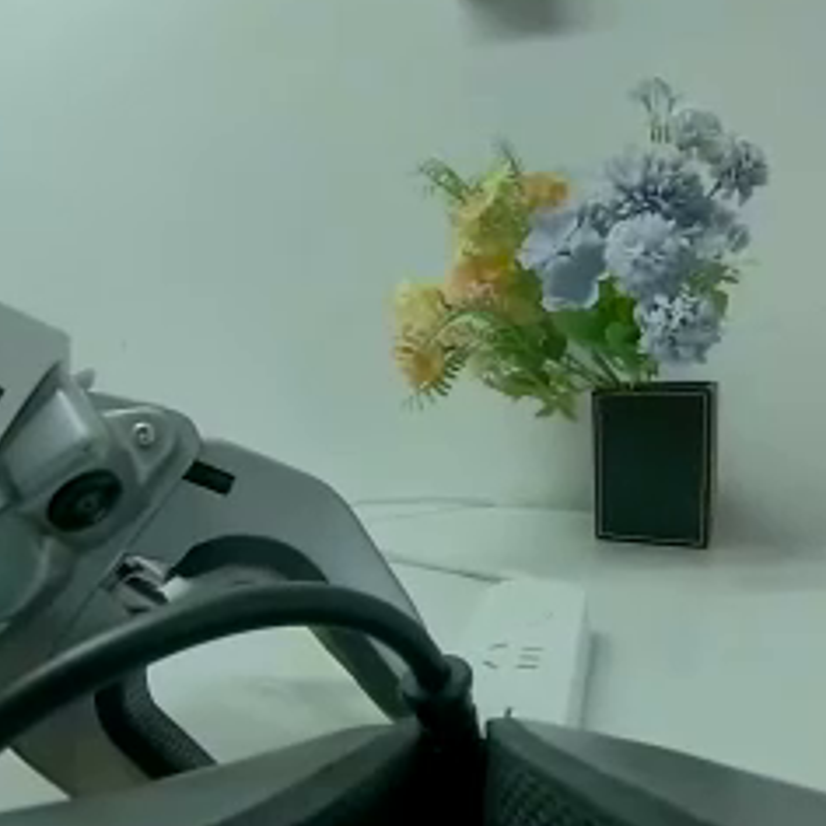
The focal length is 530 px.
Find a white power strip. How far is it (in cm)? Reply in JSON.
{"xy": [516, 652], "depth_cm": 21.6}
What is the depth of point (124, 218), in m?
0.602
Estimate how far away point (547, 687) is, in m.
0.196
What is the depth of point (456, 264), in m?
0.345
